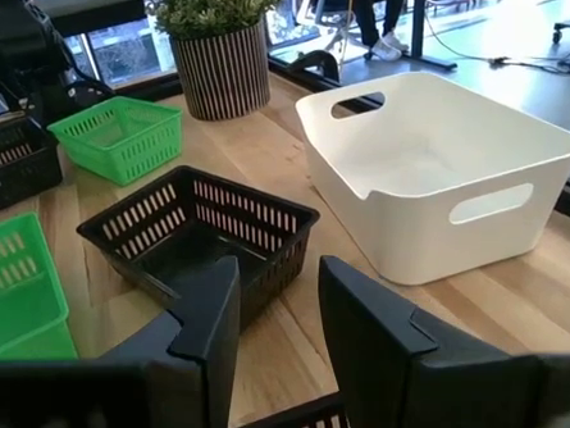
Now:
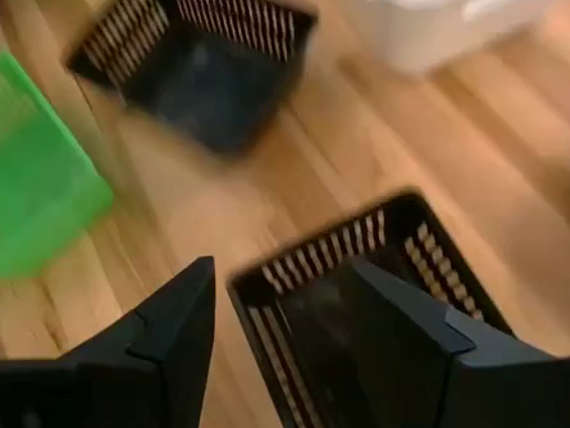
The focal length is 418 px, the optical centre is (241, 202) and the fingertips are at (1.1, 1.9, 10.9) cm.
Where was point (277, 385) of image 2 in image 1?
out of view
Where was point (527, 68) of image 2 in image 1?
[526, 290]
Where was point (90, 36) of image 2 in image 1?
[111, 215]
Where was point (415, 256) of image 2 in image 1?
out of view
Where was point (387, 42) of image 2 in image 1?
[383, 244]
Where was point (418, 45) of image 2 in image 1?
[409, 241]
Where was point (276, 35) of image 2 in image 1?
[279, 233]
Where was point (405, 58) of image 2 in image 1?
[401, 262]
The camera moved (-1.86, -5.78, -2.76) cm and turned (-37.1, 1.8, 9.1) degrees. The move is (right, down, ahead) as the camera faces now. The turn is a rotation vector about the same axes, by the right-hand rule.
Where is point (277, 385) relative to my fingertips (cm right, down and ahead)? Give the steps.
Same point in image 1: out of view, so can't triangulate
Depth by eye ≈ 21.0 cm
Right of the camera = (x - centre x) · depth / focal length = (277 - 241) · 21.0 / 418 = 1.8 cm
Down from the camera = (y - centre y) · depth / focal length = (385 - 202) · 21.0 / 418 = 9.2 cm
From the fingertips = (right, down, depth) - fingertips = (1.8, 9.2, 21.0) - (1.1, 1.9, 10.9) = (0.7, 7.3, 10.1) cm
Between the fingers? no
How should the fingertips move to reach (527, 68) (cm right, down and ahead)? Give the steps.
Same point in image 1: (526, 290)
Lens distortion: small
With the camera's turn undone = (526, 290) rotated by (37.1, -1.8, -9.1) degrees = (527, -46)
Shift in y = -46 - 68 = -114 px
Pixels from centre = -46 - 202 = -248 px
Depth = (focal length · move down - pixels from centre · move ahead) / shift = (418 · (-5.78) - (-248) · (-2.76)) / (-114) = (-2416.04 - 684.48) / (-114) = -3100.52 / (-114) = 27.2 cm
Right of the camera ≈ 18.8 cm
Down from the camera ≈ -8.9 cm
From the fingertips = (right, down, depth) - fingertips = (18.8, -8.9, 27.2) - (1.1, 1.9, 10.9) = (17.7, -10.8, 16.3) cm
Between the fingers? no
